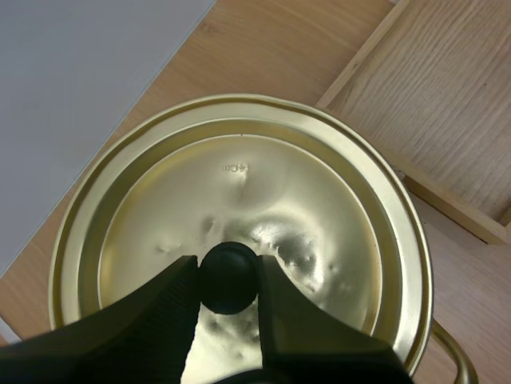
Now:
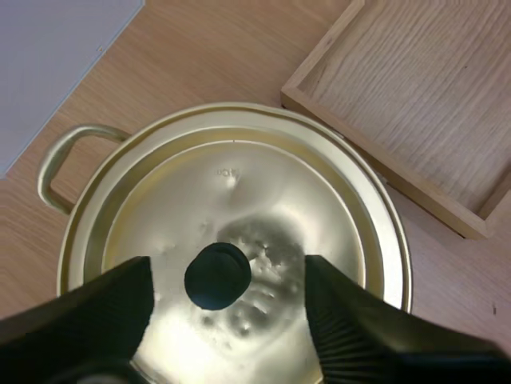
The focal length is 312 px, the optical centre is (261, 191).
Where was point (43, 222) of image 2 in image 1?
hidden
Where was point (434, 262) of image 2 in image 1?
[458, 266]
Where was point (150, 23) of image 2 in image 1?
[194, 52]
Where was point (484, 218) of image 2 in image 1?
[504, 225]
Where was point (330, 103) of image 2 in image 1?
[357, 120]
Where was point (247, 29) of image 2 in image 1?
[280, 54]
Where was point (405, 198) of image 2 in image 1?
[428, 206]
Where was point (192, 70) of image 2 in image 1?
[232, 93]
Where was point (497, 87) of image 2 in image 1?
out of view
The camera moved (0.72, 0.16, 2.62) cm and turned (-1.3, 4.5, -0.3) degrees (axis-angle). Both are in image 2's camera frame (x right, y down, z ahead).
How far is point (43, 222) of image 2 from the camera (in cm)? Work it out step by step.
Match in image 1: hidden, so can't triangulate
Estimated depth: about 24.3 cm
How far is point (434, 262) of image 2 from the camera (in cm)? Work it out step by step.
Match in image 1: (458, 266)
Lens distortion: small
Without the rotation = (458, 266) rotated by (1.3, -4.5, 0.3) degrees = (424, 256)
Shift in x = 424 - 434 = -10 px
Pixels from centre = 424 - 261 = 163 px
Depth = (focal length * move right - pixels from centre * move ahead) / shift = (312 * 0.72 - 163 * 2.62) / (-10) = (224.64 - 427.06) / (-10) = -202.42 / (-10) = 20.2 cm
